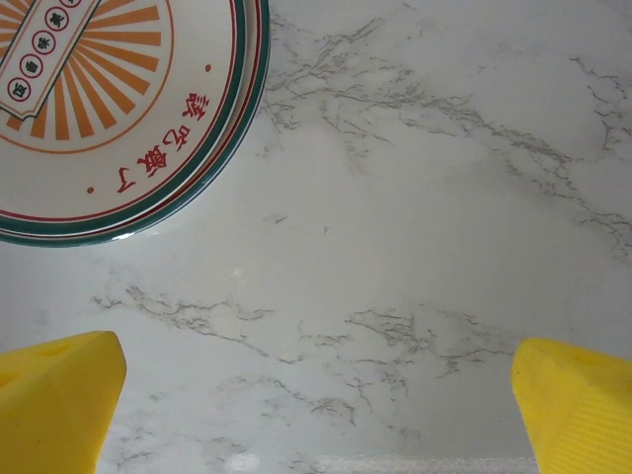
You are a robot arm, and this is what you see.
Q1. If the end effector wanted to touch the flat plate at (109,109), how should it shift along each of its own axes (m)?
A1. Left 0.103 meters, up 0.034 meters, forward 0.123 meters.

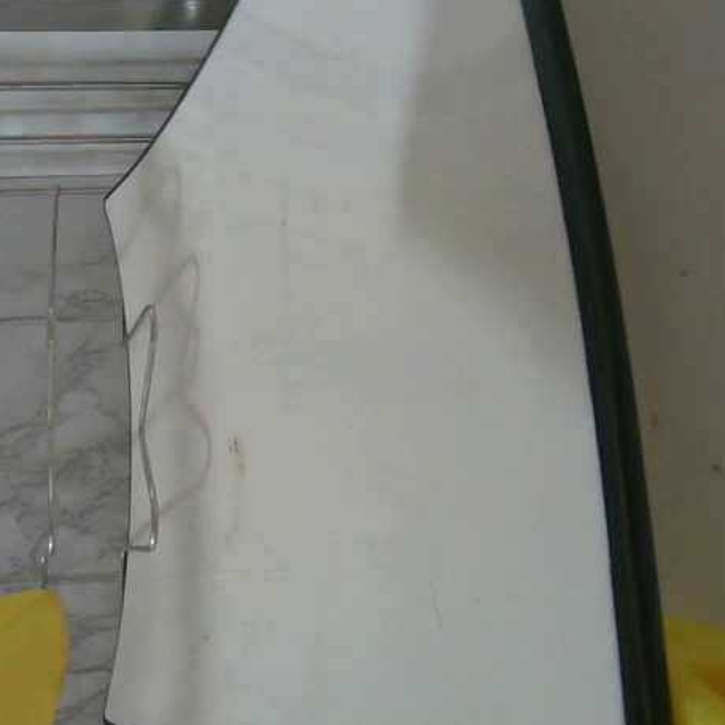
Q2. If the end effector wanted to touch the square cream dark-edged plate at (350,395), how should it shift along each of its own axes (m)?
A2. Right 0.009 meters, up 0.013 meters, forward 0.052 meters.

